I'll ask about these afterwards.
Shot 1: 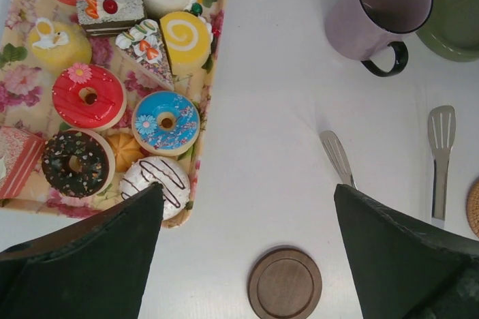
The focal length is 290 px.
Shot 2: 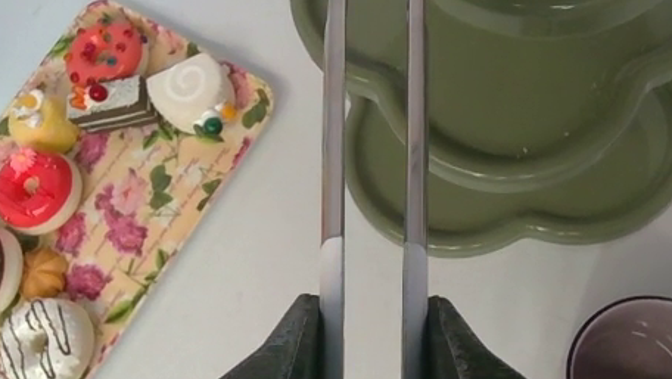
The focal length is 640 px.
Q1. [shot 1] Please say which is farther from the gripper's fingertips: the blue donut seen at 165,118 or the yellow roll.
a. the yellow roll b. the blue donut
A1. a

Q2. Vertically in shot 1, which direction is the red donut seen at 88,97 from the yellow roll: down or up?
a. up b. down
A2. b

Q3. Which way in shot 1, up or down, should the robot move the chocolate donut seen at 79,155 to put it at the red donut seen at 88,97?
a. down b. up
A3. b

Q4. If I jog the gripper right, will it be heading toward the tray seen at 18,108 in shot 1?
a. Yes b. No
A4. b

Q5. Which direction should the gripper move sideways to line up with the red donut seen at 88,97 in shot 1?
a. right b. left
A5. b

